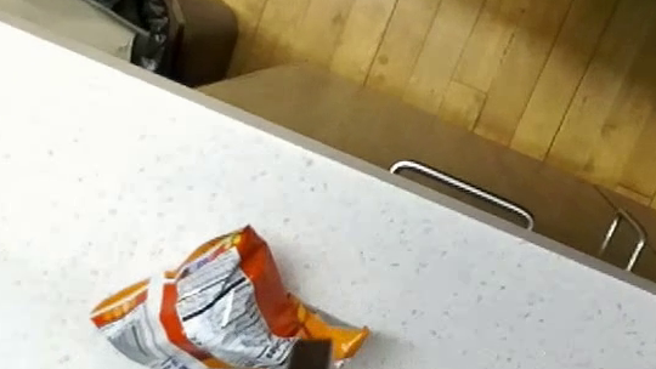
distance from camera to point column 555, row 16? Roughly is fine. Tell me briefly.
Answer: That's 1.25 meters.
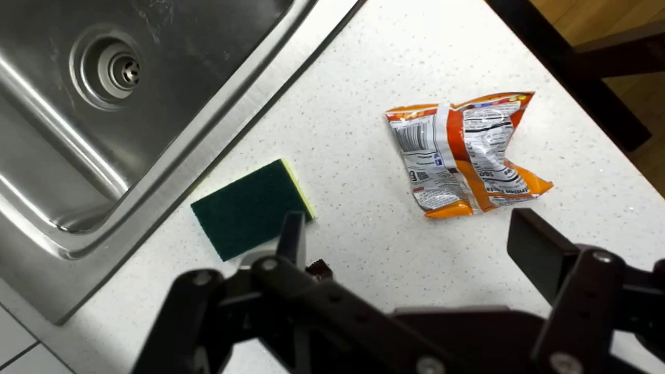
distance from camera to point column 309, row 182? Roughly is fine. Tell me briefly.
Answer: That's 0.39 meters.
